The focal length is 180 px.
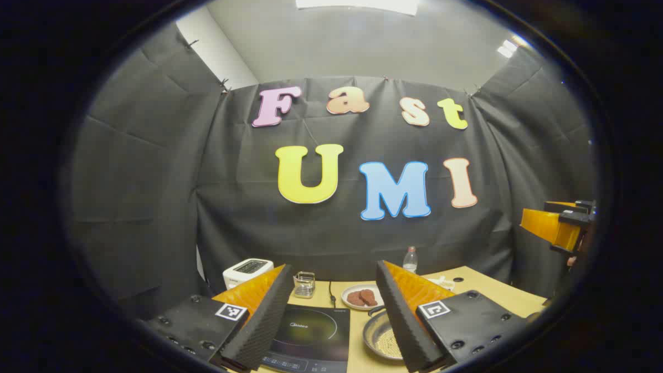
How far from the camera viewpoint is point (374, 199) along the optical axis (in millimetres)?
875

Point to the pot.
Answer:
[380, 337]

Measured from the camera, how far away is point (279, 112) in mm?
1022

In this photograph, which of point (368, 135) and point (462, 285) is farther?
point (368, 135)

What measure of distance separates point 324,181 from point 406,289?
81.8 centimetres

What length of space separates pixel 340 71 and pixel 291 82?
155.2 cm

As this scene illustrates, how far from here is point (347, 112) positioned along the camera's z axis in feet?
3.257

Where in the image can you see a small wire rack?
(304,285)

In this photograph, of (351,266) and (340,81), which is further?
(340,81)

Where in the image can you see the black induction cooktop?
(314, 340)

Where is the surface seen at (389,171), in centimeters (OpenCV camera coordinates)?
(30.7, -9.1, 90.5)

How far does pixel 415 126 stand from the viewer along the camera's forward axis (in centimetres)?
95.2

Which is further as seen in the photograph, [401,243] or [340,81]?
[340,81]

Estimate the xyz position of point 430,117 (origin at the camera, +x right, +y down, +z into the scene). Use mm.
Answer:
(656, -525, 964)

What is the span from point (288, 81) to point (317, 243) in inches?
50.46

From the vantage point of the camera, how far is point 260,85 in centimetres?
110.0

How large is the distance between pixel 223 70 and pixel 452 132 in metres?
2.517

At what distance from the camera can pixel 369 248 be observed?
83.4 cm

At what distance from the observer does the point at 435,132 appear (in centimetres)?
93.5

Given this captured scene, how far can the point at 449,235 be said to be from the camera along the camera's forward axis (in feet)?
2.568
